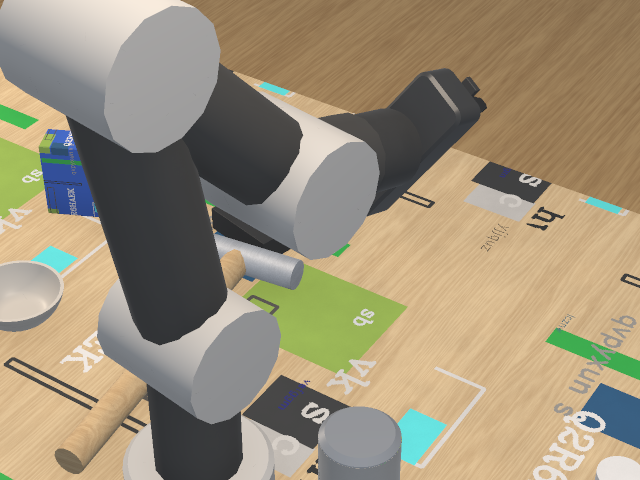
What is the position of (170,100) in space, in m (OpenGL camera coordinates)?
(-0.079, 0.074, -0.733)

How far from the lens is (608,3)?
305.1 centimetres

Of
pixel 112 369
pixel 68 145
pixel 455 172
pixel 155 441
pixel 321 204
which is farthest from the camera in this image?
pixel 455 172

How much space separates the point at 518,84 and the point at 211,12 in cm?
70.4

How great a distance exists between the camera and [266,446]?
0.996 meters

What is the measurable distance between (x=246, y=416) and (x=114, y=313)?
0.675ft

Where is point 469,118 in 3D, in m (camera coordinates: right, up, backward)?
(0.105, 0.086, -0.972)

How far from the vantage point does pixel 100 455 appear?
3.399 feet

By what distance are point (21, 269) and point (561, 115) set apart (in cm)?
170.3

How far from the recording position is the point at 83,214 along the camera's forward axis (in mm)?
1269

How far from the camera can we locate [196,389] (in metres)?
0.867

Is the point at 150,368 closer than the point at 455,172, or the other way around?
the point at 150,368

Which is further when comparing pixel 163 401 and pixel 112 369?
pixel 112 369

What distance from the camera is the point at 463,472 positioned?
3.356 feet

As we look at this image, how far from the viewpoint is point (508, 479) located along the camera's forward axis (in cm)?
101.7

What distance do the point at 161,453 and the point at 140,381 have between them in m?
0.124

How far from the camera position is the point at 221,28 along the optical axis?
296.1 cm
